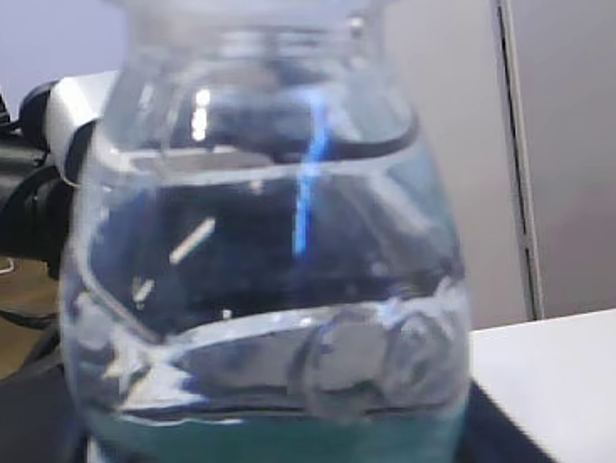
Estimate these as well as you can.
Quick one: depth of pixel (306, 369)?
7.5 centimeters
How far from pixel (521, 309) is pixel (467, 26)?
45.8 centimeters
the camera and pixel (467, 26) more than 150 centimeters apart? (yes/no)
no
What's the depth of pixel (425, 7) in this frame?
102.4 centimeters
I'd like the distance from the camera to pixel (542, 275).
124.2 centimeters
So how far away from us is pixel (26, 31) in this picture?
109.2 centimeters
